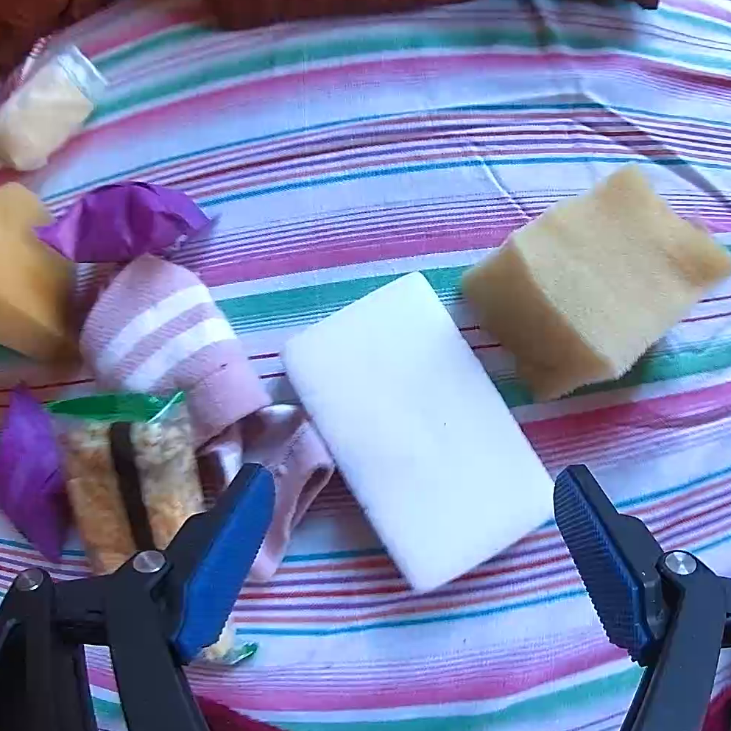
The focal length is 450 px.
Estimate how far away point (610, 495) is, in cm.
15.8
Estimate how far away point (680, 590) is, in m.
0.061
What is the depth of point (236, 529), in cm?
8.6
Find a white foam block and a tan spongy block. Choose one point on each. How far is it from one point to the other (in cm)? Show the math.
White foam block: pixel (425, 441), depth ≈ 14.2 cm
Tan spongy block: pixel (592, 281), depth ≈ 13.5 cm
Difference in the image plane ≈ 7.4 cm
Depth difference = 14.2 - 13.5 = 0.7 cm
Total distance = sqrt(difference in the image plane^2 + depth difference^2) = sqrt(7.4^2 + 0.7^2) = 7.4 cm
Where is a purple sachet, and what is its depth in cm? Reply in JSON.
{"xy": [118, 221], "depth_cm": 13.0}
